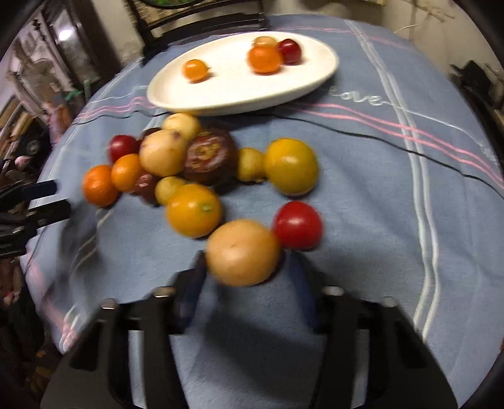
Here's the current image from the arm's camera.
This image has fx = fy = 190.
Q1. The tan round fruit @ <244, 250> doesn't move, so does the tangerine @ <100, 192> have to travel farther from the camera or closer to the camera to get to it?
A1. closer

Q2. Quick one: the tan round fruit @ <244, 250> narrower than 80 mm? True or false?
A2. true

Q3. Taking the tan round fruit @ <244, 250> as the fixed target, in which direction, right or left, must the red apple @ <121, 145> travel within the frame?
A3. right

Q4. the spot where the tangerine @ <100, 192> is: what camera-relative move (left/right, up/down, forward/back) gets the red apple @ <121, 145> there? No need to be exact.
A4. 12 mm left, then 52 mm down, then 17 mm back

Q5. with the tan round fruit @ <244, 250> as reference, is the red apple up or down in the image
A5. up

